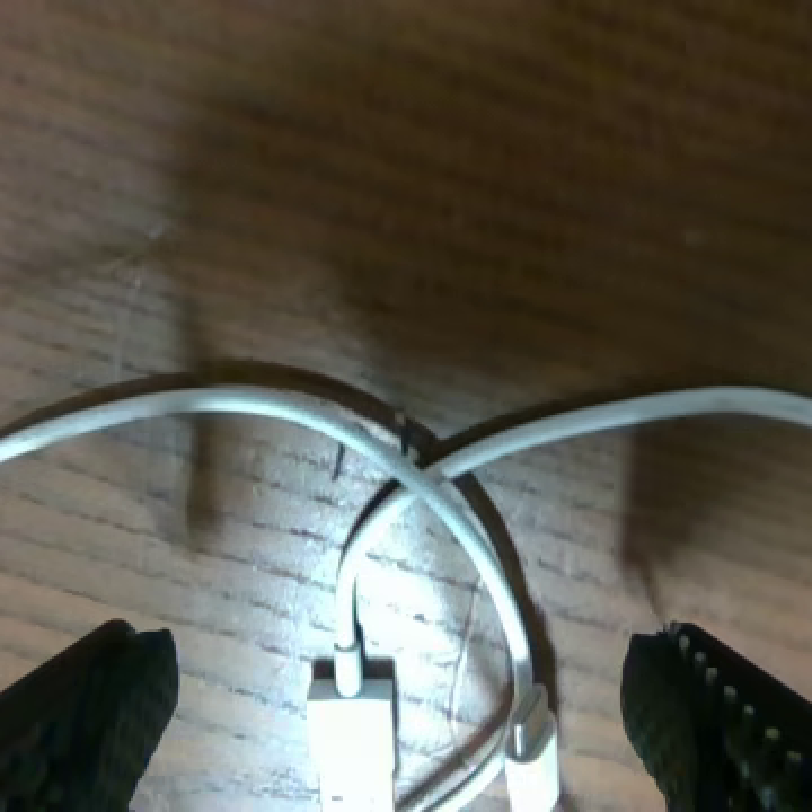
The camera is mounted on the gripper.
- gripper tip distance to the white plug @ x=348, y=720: 3cm
